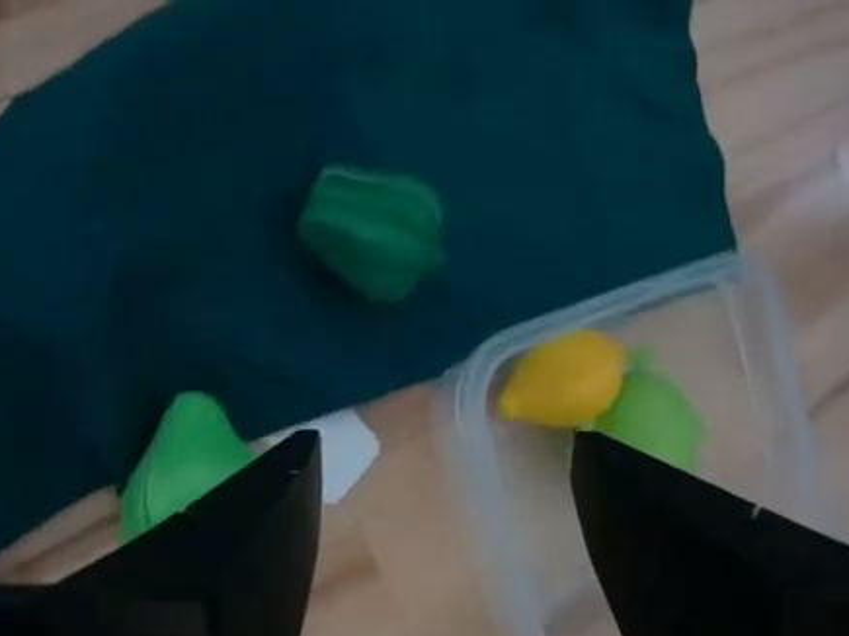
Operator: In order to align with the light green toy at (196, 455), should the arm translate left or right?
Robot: left
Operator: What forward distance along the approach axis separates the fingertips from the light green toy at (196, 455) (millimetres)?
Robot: Looks like 85 mm.
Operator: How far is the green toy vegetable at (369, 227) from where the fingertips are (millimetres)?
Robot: That's about 139 mm.
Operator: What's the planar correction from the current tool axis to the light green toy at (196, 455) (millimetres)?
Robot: The alignment correction needed for the light green toy at (196, 455) in the tool frame is 74 mm to the left and 45 mm down.
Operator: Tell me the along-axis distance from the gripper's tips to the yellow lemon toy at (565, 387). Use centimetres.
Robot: That'd be 15.0 cm.
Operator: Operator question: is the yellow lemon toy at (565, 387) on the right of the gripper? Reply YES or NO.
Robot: YES
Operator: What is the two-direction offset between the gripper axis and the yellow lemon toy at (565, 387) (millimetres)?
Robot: Move the gripper 62 mm to the right and 48 mm down.
